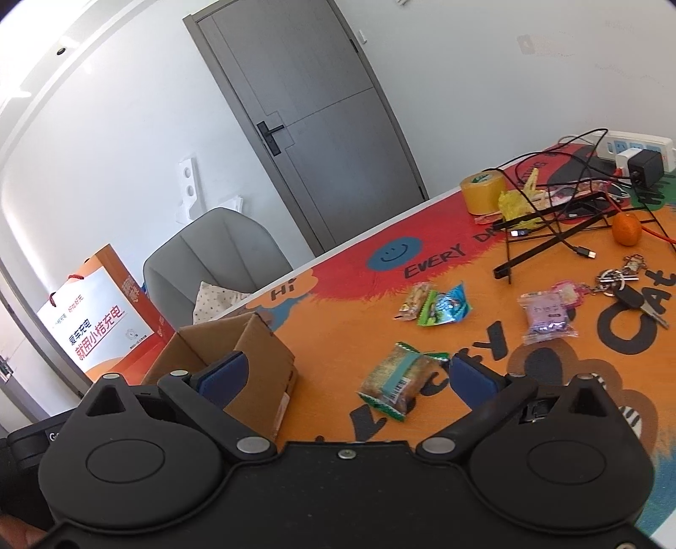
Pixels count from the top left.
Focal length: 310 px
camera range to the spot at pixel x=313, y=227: 6.7 ft
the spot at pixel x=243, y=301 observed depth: 2.1 ft
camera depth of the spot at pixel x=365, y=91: 5.6 ft
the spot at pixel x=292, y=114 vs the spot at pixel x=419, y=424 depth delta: 4.8 ft
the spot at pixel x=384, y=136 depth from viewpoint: 6.1 ft
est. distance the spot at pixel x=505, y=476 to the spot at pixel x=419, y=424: 0.7 ft
